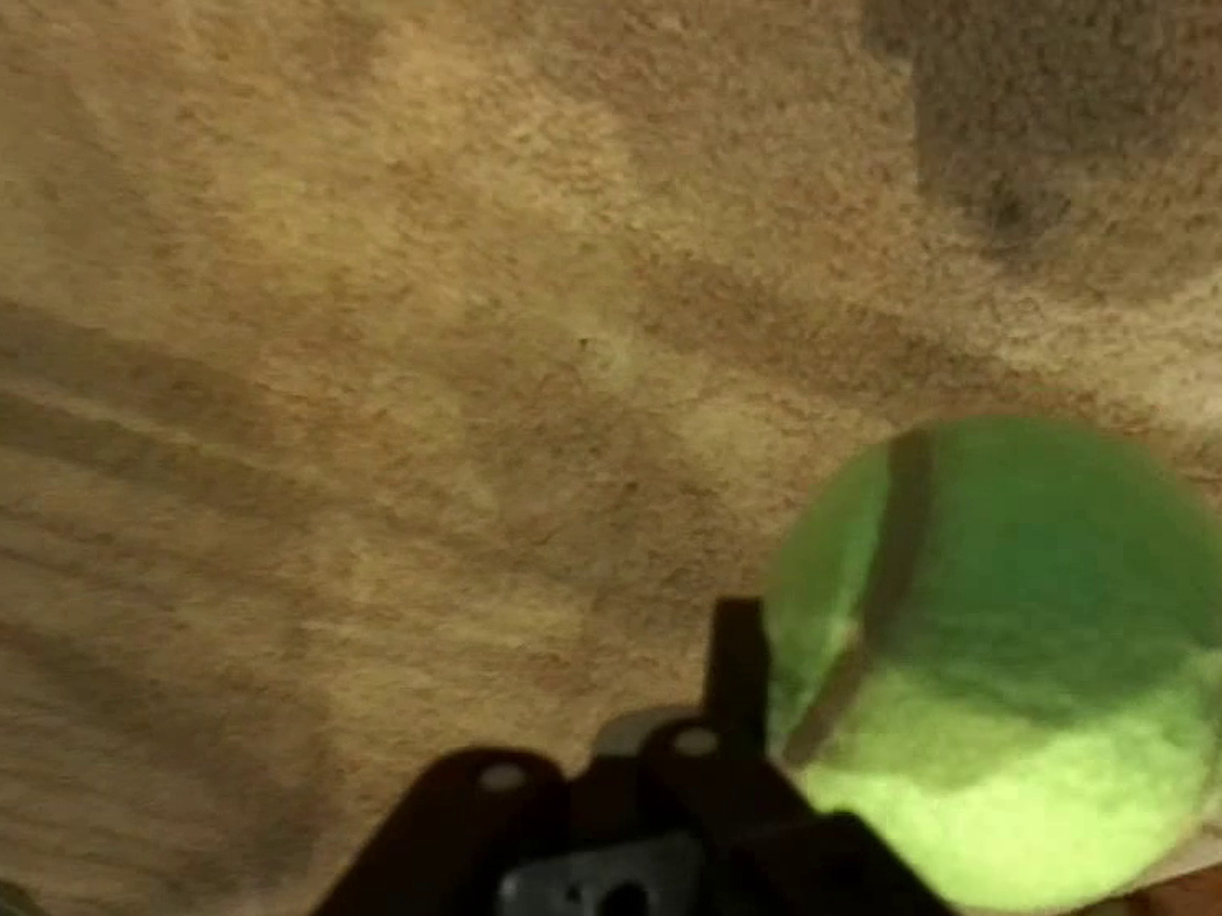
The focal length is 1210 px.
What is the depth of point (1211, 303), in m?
0.242
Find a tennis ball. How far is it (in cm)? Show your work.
Pixel: (1033, 559)
Edge pixels: (808, 504), (1221, 803)
Apparent span = sqrt((1221 - 808)**2 + (803 - 504)**2) = 510 px
Real span ~ 5.9 cm
Distance from the camera = focal length * real span / apparent span = 1210 * 5.9 / 510 = 14.0 cm
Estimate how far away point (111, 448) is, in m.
0.285
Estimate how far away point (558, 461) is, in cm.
27.8
